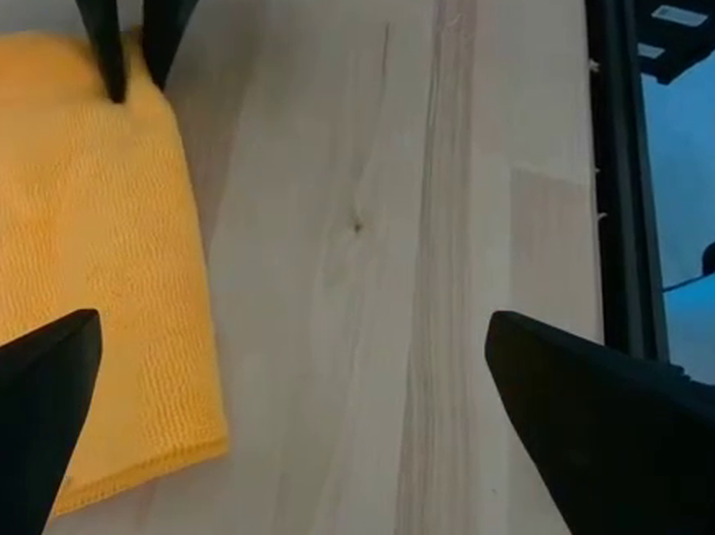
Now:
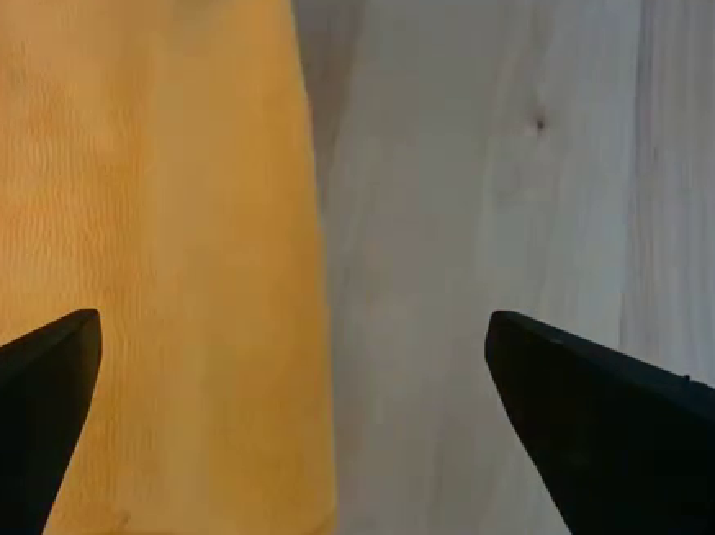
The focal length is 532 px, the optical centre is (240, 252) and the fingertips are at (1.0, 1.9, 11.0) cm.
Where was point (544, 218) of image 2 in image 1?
[357, 298]
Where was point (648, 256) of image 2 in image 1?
[427, 326]
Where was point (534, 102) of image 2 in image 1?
[352, 209]
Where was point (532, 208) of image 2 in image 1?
[349, 291]
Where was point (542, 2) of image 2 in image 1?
[360, 136]
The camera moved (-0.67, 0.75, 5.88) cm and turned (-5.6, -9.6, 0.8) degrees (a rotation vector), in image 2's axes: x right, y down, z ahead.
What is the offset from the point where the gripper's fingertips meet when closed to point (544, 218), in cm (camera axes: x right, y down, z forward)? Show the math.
In image 1: (357, 298)
Lens distortion: small
Without the rotation = (357, 298) rotated by (5.6, 9.6, -0.8) degrees = (455, 244)
Disparity in x = 455 - 544 = -89 px
Pixels from centre = 455 - 240 = 215 px
Depth = (focal length * move right - pixels from centre * move ahead) / disparity = (532 * (-0.67) - 215 * 5.88) / (-89) = (-356.44 - 1264.2) / (-89) = -1620.64 / (-89) = 18.2 cm
Right of the camera = (x - centre x) * depth / focal length = (544 - 240) * 18.2 / 532 = 10.4 cm
Down from the camera = (y - centre y) * depth / focal length = (218 - 252) * 18.2 / 532 = -1.2 cm
From the fingertips = (right, down, depth) - fingertips = (10.4, -1.2, 18.2) - (1.0, 1.9, 11.0) = (9.4, -3.1, 7.2) cm
Between the fingers? no
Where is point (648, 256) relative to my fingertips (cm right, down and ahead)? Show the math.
In image 1: (427, 326)
Lens distortion: small
Without the rotation = (427, 326) rotated by (5.6, 9.6, -0.8) degrees = (533, 274)
Disparity in x = 533 - 648 = -115 px
Pixels from centre = 533 - 240 = 293 px
Depth = (focal length * move right - pixels from centre * move ahead) / disparity = (532 * (-0.67) - 293 * 5.88) / (-115) = (-356.44 - 1722.84) / (-115) = -2079.28 / (-115) = 18.1 cm
Right of the camera ≈ 14.1 cm
Down from the camera ≈ 0.1 cm
From the fingertips = (right, down, depth) - fingertips = (14.1, 0.1, 18.1) - (1.0, 1.9, 11.0) = (13.1, -1.8, 7.1) cm
Between the fingers? no
